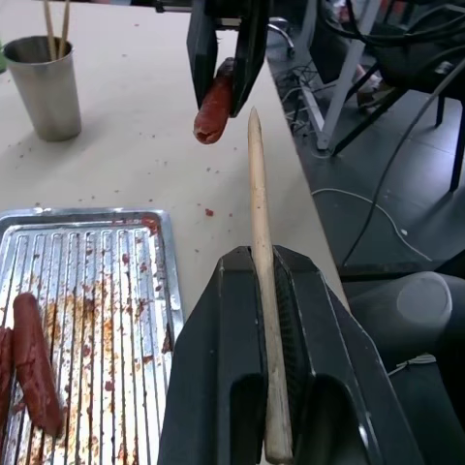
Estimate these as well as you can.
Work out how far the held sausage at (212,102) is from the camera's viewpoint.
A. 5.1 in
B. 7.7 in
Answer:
B
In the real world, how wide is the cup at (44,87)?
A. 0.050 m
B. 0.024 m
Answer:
A
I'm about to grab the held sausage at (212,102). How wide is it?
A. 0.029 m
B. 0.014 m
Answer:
B
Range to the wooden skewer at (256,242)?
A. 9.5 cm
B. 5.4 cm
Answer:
A
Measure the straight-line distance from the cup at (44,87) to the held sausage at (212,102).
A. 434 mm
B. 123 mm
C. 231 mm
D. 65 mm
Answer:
C
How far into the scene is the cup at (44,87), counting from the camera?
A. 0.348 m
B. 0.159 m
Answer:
A
